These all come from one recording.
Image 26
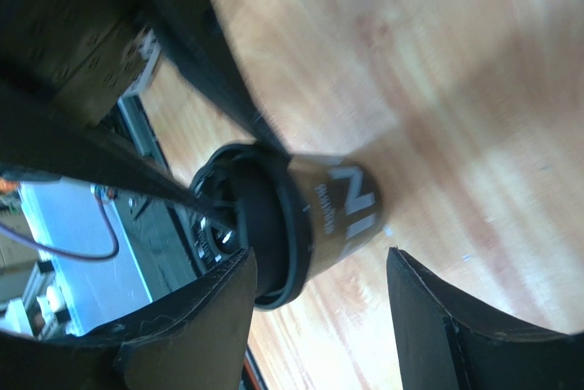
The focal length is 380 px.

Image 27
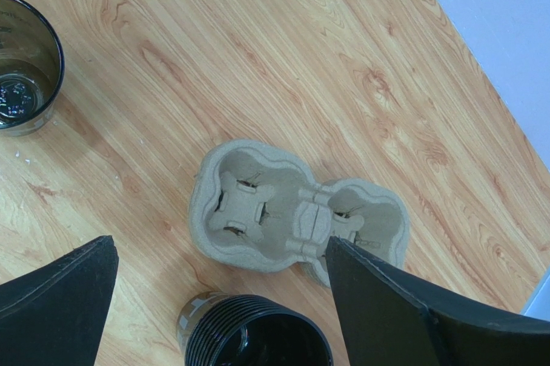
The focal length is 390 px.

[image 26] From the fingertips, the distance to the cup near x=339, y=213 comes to 0.05 meters.
